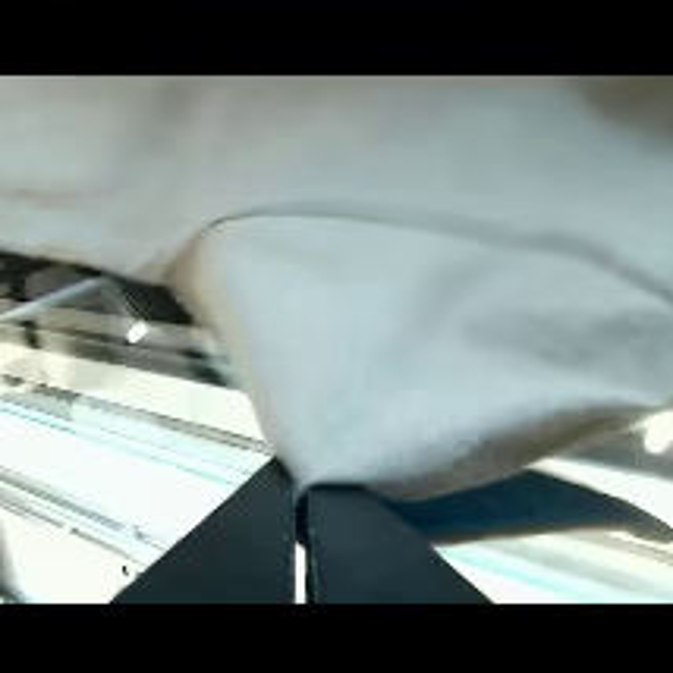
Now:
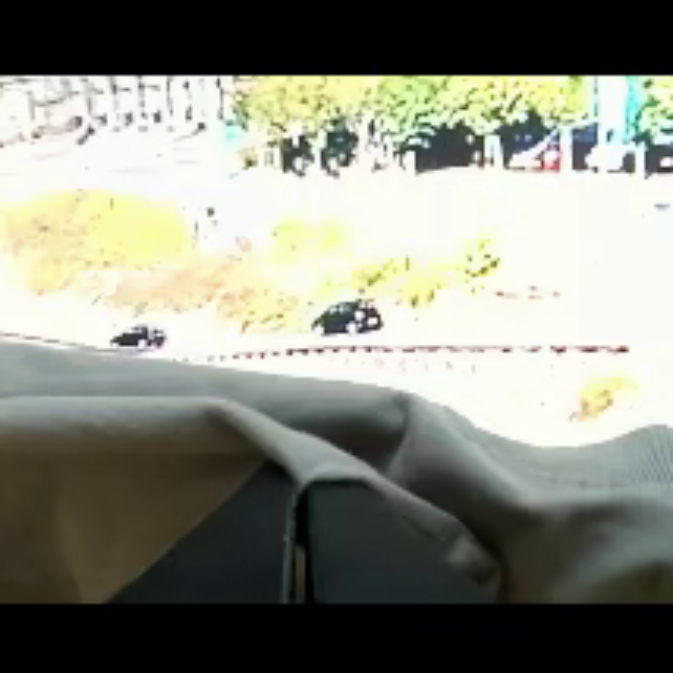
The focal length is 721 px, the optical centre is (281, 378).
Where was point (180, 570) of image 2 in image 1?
on the gripper
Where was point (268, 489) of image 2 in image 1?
on the gripper
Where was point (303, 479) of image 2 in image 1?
moved
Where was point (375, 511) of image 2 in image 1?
on the gripper
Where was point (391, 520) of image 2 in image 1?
on the gripper
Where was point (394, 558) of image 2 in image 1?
on the gripper
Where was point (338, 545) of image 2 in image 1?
on the gripper
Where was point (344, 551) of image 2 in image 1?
on the gripper
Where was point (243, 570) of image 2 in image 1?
on the gripper
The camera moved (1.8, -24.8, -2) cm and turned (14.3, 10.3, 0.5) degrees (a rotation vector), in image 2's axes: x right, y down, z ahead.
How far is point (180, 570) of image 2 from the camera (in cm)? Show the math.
In image 1: it moves with the camera, so can't triangulate
Depth ≈ 10.6 cm
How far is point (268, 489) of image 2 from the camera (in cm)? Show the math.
In image 1: it moves with the camera, so can't triangulate
Depth ≈ 13.8 cm
